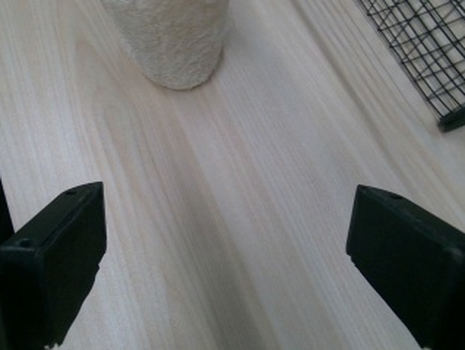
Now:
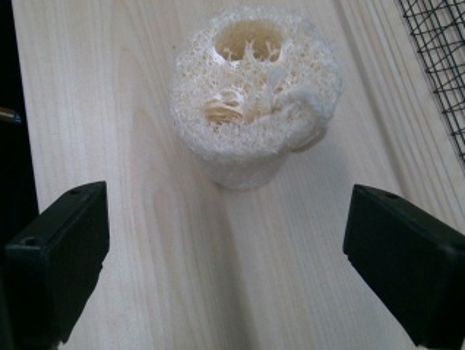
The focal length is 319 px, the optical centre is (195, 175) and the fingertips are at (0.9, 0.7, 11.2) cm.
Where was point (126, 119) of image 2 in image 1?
[69, 51]
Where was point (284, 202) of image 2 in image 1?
[229, 97]
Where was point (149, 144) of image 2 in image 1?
[94, 68]
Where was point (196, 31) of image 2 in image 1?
out of view
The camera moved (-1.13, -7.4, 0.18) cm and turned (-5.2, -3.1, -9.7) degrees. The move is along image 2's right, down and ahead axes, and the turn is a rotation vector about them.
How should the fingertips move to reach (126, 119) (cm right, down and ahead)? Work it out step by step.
Match in image 1: (69, 51)
Lens distortion: small
With the camera's turn undone = (69, 51) rotated by (5.2, 3.1, 9.7) degrees = (109, 0)
Parallax in y = 0 - 119 = -119 px
Pixels from centre = 0 - 175 = -175 px
Depth = (focal length * move down - pixels from centre * move ahead) / parallax = (319 * (-7.4) - (-175) * 0.18) / (-119) = (-2360.6 - (-31.5)) / (-119) = -2329.1 / (-119) = 19.6 cm
Right of the camera = (x - centre x) * depth / focal length = (126 - 195) * 19.6 / 319 = -4.2 cm
Down from the camera = (y - centre y) * depth / focal length = (119 - 175) * 19.6 / 319 = -3.4 cm
From the fingertips = (right, down, depth) - fingertips = (-4.2, -3.4, 19.6) - (0.9, 0.7, 11.2) = (-5.1, -4.1, 8.4) cm
Is that point where the fingertips would close? no
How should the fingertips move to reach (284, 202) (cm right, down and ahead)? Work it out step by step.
Match in image 1: (229, 97)
Lens distortion: small
With the camera's turn undone = (229, 97) rotated by (5.2, 3.1, 9.7) degrees = (263, 74)
Parallax in y = 74 - 202 = -128 px
Pixels from centre = 74 - 175 = -101 px
Depth = (focal length * move down - pixels from centre * move ahead) / parallax = (319 * (-7.4) - (-101) * 0.18) / (-128) = (-2360.6 - (-18.18)) / (-128) = -2342.42 / (-128) = 18.3 cm
Right of the camera = (x - centre x) * depth / focal length = (284 - 195) * 18.3 / 319 = 5.1 cm
Down from the camera = (y - centre y) * depth / focal length = (202 - 175) * 18.3 / 319 = 1.5 cm
From the fingertips = (right, down, depth) - fingertips = (5.1, 1.5, 18.3) - (0.9, 0.7, 11.2) = (4.2, 0.8, 7.1) cm
Is that point where the fingertips would close? no
